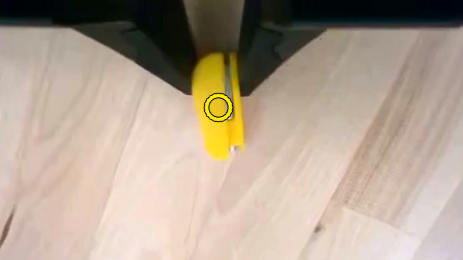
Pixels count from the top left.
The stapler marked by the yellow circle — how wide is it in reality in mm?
17 mm
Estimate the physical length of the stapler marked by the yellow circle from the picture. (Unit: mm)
42 mm
